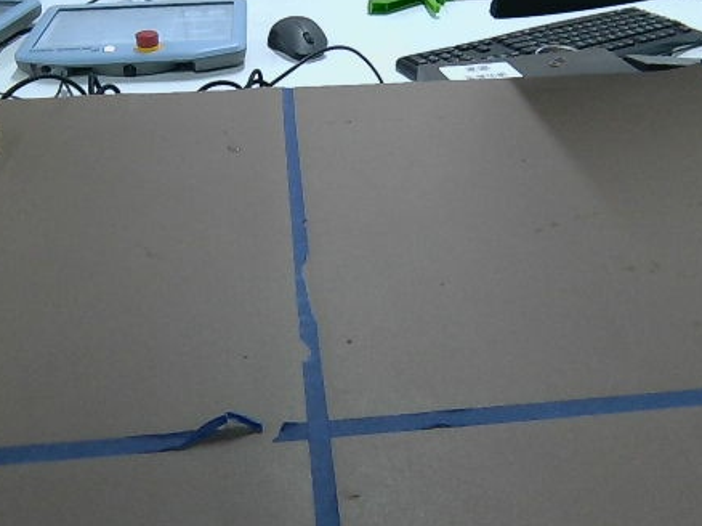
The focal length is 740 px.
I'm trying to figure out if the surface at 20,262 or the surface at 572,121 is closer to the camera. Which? Between the surface at 20,262 and the surface at 572,121, the one that comes first in depth is the surface at 20,262.
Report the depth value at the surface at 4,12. The surface at 4,12 has a depth from the camera of 1054 mm.
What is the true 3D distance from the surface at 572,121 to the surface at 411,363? From the surface at 572,121 to the surface at 411,363 it is 328 mm.
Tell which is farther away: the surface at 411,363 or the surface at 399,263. Looking at the surface at 411,363 and the surface at 399,263, the one further back is the surface at 399,263.
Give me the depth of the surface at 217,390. The estimated depth of the surface at 217,390 from the camera is 367 mm.
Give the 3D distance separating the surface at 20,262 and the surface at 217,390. The segment joining the surface at 20,262 and the surface at 217,390 has a length of 171 mm.
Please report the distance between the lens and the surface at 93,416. Relative to the camera, the surface at 93,416 sits at a depth of 352 mm.
